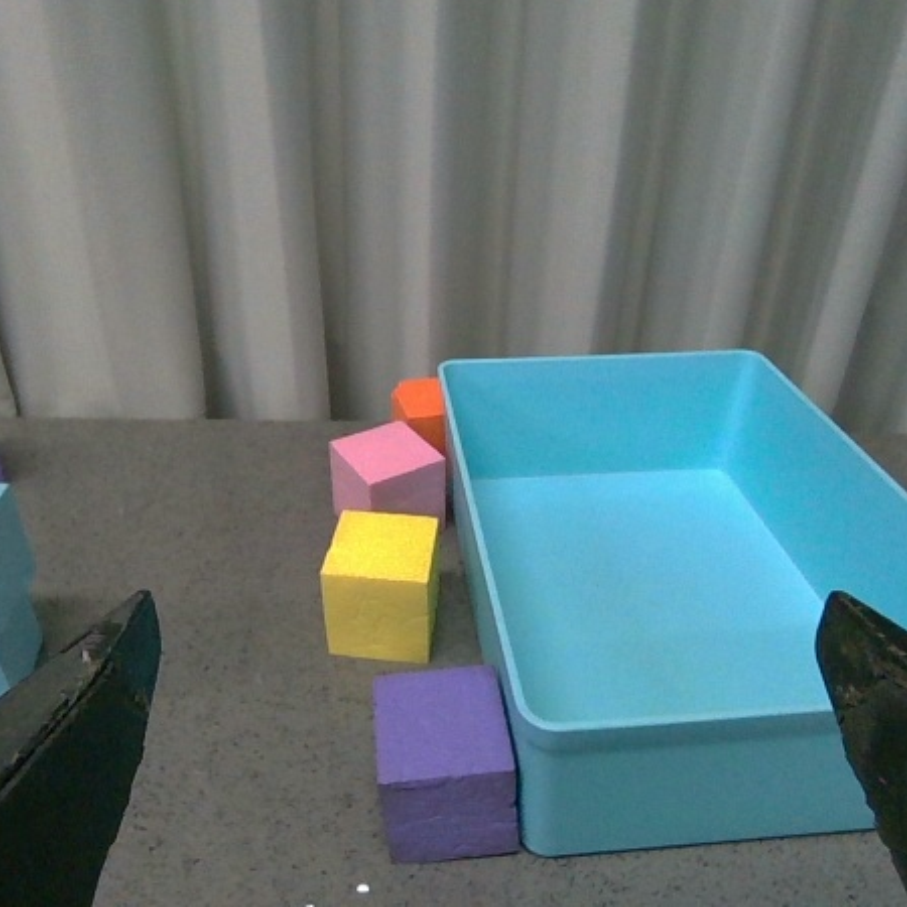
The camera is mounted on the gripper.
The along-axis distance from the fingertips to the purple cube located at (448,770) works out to 14 centimetres.
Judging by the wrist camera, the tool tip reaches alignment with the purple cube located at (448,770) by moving down.
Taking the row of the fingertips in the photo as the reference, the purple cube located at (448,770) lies below it.
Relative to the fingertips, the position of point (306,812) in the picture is lower.
